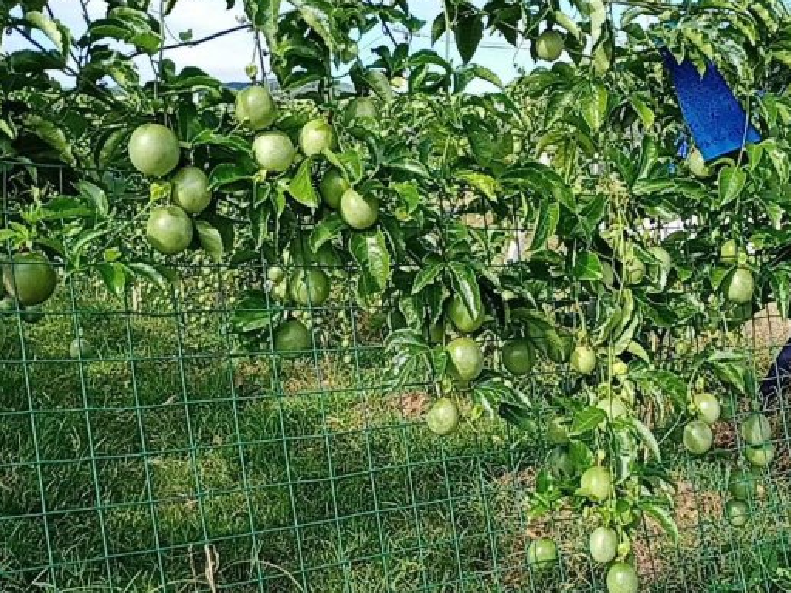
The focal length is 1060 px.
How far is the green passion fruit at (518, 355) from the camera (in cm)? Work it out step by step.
Opposite edges: (518, 339), (518, 376)
Actual size ≈ 6.0 cm
Size in pixels = 376 - 339 = 37 px
Depth = focal length * actual size / size in pixels = 1060 * 6.0 / 37 = 171.9 cm
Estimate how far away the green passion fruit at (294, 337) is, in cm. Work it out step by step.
Opposite edges: (292, 318), (292, 357)
Actual size ≈ 6.0 cm
Size in pixels = 357 - 318 = 39 px
Depth = focal length * actual size / size in pixels = 1060 * 6.0 / 39 = 163.1 cm
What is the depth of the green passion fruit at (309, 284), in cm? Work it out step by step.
Opposite edges: (288, 287), (330, 287)
Actual size ≈ 6.3 cm
Size in pixels = 330 - 288 = 42 px
Depth = focal length * actual size / size in pixels = 1060 * 6.3 / 42 = 159.0 cm
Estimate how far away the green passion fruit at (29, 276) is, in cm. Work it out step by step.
Opposite edges: (2, 279), (57, 279)
Actual size ≈ 7.4 cm
Size in pixels = 57 - 2 = 55 px
Depth = focal length * actual size / size in pixels = 1060 * 7.4 / 55 = 142.6 cm
